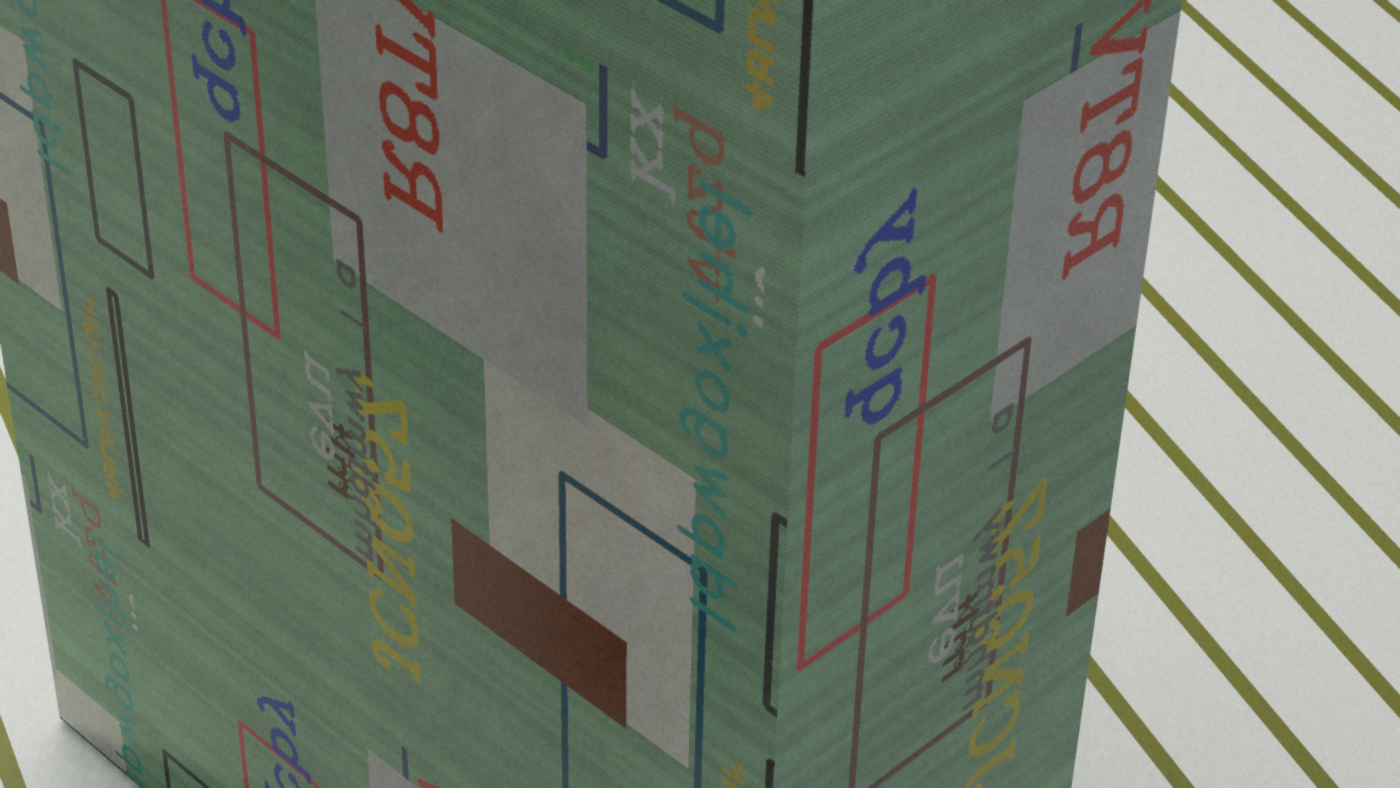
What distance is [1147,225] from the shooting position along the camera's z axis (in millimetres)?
329

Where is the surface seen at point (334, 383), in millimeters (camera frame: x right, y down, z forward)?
(-45, -1, 358)

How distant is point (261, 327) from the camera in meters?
0.365

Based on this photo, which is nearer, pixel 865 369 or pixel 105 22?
pixel 865 369

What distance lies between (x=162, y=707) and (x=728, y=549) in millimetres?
155

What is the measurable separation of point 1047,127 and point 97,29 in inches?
4.98

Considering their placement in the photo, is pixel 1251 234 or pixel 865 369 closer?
pixel 865 369

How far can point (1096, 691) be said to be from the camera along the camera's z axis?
0.481 m

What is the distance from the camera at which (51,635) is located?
45.8 centimetres

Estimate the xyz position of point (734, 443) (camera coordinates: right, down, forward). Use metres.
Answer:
(0.004, 0.005, 0.303)

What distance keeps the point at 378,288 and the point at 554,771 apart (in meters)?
0.065

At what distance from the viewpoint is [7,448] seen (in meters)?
0.525

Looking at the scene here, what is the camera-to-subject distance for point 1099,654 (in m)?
0.488

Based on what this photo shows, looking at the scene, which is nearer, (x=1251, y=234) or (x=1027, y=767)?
(x=1027, y=767)

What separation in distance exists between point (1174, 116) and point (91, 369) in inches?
11.37

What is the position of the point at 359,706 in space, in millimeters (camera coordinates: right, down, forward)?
(-46, 42, 391)

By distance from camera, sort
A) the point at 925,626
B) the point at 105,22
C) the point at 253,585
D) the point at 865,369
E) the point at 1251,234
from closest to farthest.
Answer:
the point at 865,369, the point at 925,626, the point at 105,22, the point at 253,585, the point at 1251,234

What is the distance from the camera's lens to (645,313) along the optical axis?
0.997ft

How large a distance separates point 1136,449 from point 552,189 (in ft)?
0.808

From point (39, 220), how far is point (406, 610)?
7.8cm

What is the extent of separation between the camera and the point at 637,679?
337mm

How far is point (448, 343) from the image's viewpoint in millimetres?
335

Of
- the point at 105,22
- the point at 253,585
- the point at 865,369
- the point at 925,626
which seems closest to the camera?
the point at 865,369
